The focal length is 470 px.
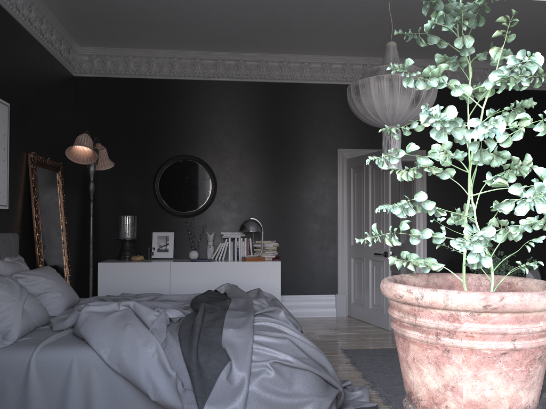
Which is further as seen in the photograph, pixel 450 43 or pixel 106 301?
pixel 450 43

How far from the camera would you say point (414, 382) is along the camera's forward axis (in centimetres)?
99

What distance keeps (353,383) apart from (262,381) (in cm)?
149

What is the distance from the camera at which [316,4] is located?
5419 millimetres

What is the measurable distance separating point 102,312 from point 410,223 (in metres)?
5.44

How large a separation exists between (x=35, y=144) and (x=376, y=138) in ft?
15.4

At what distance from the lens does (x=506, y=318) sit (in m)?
0.87

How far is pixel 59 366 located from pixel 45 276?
127 cm

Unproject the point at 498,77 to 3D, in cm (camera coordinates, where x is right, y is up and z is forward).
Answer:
(47, 28, 99)

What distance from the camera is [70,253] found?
22.0 ft

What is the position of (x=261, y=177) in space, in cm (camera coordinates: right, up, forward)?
(-17, 55, 705)

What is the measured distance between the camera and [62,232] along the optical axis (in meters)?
6.07

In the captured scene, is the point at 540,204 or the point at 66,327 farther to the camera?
the point at 66,327

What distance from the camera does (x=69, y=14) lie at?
18.6 feet

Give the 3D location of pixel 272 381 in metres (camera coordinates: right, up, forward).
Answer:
(0.00, -1.04, 2.93)

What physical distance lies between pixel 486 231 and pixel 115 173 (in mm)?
6543

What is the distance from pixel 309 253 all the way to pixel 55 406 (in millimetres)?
4558

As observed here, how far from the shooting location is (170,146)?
6.93m

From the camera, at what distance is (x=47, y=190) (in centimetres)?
568

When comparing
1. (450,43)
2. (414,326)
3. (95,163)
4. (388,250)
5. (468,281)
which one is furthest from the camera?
(450,43)

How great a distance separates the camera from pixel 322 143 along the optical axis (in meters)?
7.15

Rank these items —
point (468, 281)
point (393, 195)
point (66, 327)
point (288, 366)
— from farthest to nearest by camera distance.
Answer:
point (393, 195) → point (66, 327) → point (288, 366) → point (468, 281)

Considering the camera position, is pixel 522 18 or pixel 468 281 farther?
pixel 522 18
